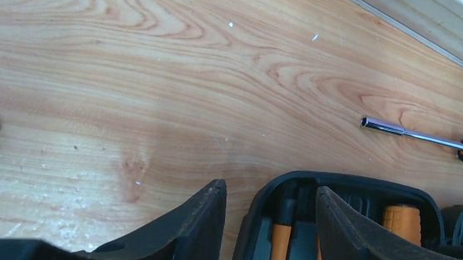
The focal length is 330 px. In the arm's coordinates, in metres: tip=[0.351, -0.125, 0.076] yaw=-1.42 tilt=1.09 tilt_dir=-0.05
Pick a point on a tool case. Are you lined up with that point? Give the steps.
Tool case: pixel (452, 228)
Spot straight below the gripper: (234, 195)
Error right in the picture ≈ 0.152 m
Error up in the picture ≈ -0.018 m
Picture right, in the arm's axes = (cos(yaw), sin(yaw)) = (cos(-1.42), sin(-1.42)) = (0.150, -0.989)
Picture up, in the arm's axes = (-sin(yaw), cos(yaw)) = (0.989, 0.150)
Move = error right × picture right + error up × picture up = 0.152 × (0.150, -0.989) + (-0.018) × (0.989, 0.150) = (0.005, -0.153) m
New position = tip + move = (0.351, -0.125) + (0.005, -0.153) = (0.356, -0.278) m
Distance to move = √(0.005² + (-0.153)²) = 0.153 m
Lined up (within 0.02 m)? 0.153 ≥ 0.02, so no
